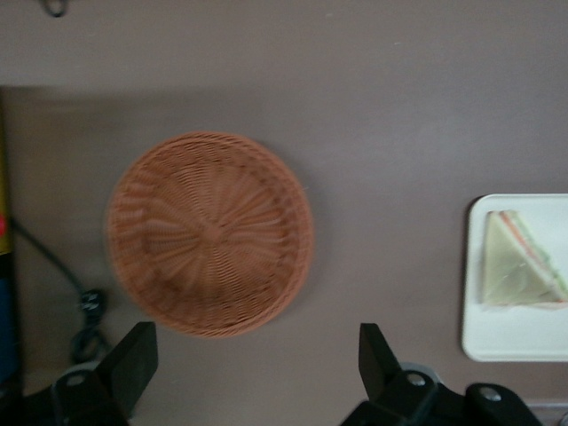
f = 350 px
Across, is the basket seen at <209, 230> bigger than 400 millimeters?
No.

